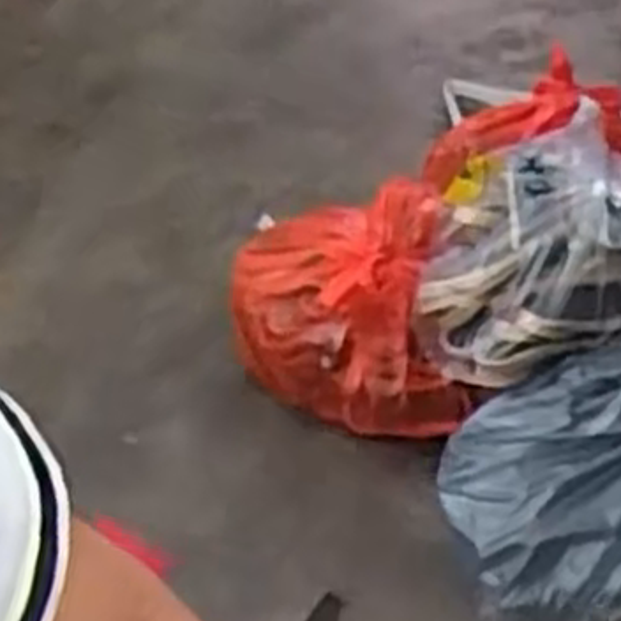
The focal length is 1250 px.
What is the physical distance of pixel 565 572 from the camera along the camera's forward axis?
115.1 cm

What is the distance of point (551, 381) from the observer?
1205 millimetres

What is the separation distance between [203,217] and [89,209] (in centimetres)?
23.4

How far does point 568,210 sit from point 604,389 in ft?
0.614

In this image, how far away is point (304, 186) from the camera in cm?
174.2

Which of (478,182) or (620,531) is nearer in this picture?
(620,531)

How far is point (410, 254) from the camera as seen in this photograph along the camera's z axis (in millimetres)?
1336

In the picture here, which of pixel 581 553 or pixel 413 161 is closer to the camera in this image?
pixel 581 553

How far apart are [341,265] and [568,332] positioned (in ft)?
0.877

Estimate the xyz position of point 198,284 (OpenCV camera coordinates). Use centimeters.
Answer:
(-14.1, -3.4, 162.2)

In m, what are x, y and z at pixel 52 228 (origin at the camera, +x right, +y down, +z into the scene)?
(-0.360, -0.117, 1.801)

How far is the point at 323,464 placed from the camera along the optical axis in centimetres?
141.6

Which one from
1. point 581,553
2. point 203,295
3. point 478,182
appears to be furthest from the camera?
point 203,295

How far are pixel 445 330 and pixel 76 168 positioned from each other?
83.6 centimetres

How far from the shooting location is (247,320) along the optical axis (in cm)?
142.2

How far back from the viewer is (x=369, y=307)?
1.315 meters

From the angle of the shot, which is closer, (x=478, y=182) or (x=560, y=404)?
(x=560, y=404)

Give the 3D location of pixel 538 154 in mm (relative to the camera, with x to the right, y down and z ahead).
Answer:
(236, -161, 1276)

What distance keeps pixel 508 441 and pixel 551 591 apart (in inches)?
5.75

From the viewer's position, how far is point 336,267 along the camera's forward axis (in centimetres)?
135.3

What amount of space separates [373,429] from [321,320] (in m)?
0.131

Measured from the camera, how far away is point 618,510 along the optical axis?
1.168 meters

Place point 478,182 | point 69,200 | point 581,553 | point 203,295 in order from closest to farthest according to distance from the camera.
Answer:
point 581,553, point 478,182, point 203,295, point 69,200
